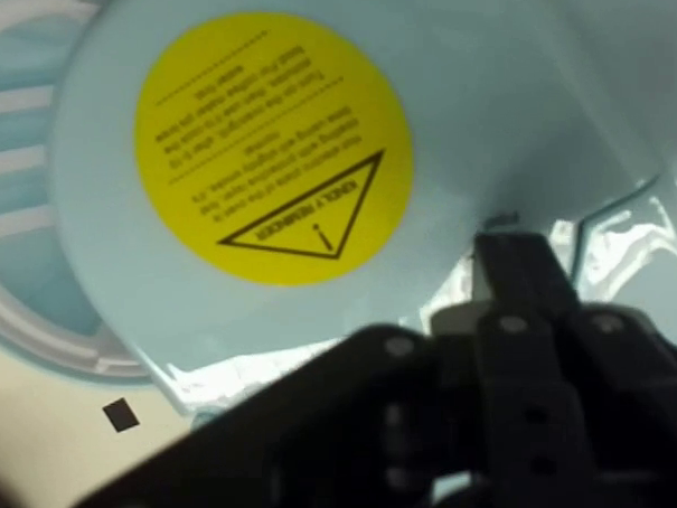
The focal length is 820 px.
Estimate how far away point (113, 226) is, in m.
0.199
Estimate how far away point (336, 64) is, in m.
0.173
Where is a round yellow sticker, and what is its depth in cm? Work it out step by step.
Pixel: (269, 124)
Edge pixels: (135, 148), (411, 148)
Apparent size = 411 - 135 = 276 px
Actual size ≈ 6.4 cm
Depth = focal length × actual size / apparent size = 820 × 6.4 / 276 = 19.0 cm
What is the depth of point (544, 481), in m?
0.086
